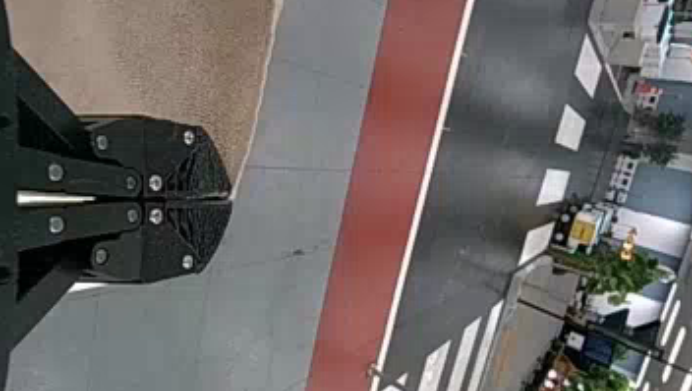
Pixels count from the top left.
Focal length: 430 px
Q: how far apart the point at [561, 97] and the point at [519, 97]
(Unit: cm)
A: about 168.0cm
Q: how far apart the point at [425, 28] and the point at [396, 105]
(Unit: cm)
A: about 47.9cm
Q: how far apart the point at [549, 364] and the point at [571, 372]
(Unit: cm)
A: about 79.6cm
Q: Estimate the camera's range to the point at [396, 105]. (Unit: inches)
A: about 94.1in
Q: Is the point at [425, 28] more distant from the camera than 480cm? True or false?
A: false
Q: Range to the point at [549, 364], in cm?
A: about 1064.2cm
